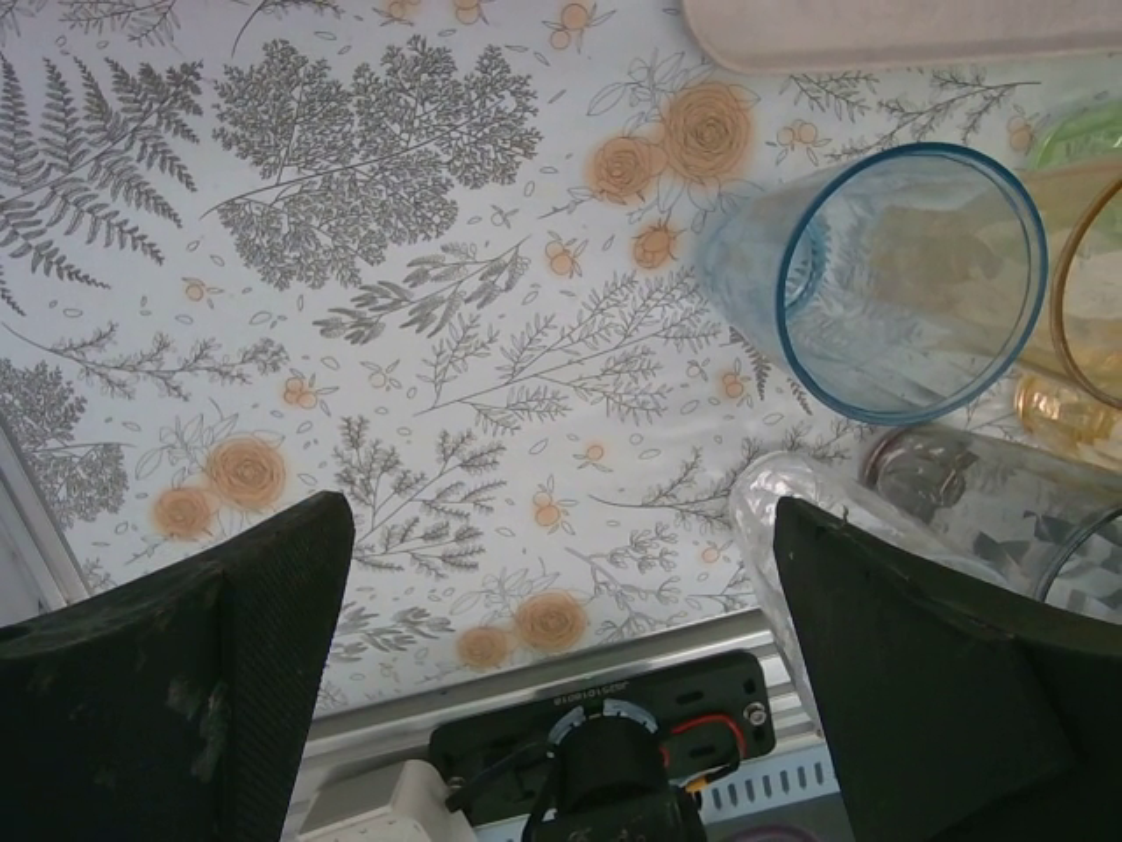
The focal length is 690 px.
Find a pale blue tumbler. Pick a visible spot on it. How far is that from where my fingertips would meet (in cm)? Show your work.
Where the fingertips would meet: at (559, 509), depth ≈ 14.9 cm
Pale blue tumbler: at (886, 276), depth ≈ 29.4 cm
Ahead = object depth - fingertip depth = 29.4 - 14.9 = 14.5 cm
Right of the fingertips ≈ 14.2 cm
Down from the fingertips ≈ -8.2 cm
Straight-line distance = √(ahead² + right² + down²) = √(14.5² + 14.2² + (-8.2)²) = 21.9 cm
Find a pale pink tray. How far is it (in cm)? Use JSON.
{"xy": [754, 35], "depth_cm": 30.4}
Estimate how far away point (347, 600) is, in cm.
37.6
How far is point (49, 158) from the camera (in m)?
0.306
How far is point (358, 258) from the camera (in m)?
0.326
